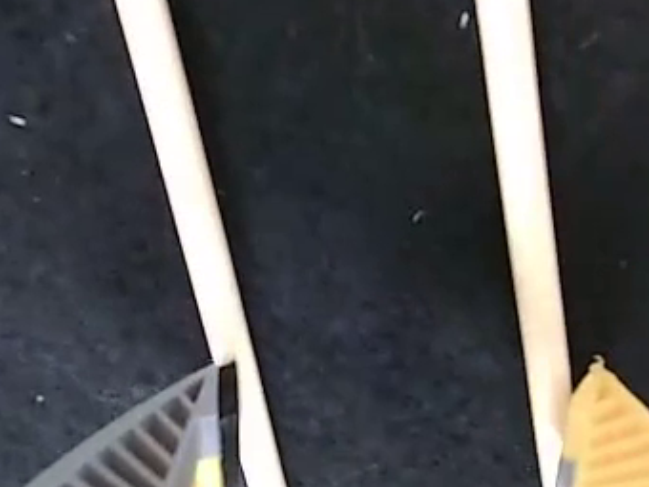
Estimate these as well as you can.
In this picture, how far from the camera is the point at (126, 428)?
10.5 cm

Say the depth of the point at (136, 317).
12.1 cm

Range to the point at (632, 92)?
11.0 cm

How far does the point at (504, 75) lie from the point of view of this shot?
10.8 cm

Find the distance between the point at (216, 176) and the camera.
11.3 cm

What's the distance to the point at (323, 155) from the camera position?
11.2 cm

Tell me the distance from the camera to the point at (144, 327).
12.1 cm

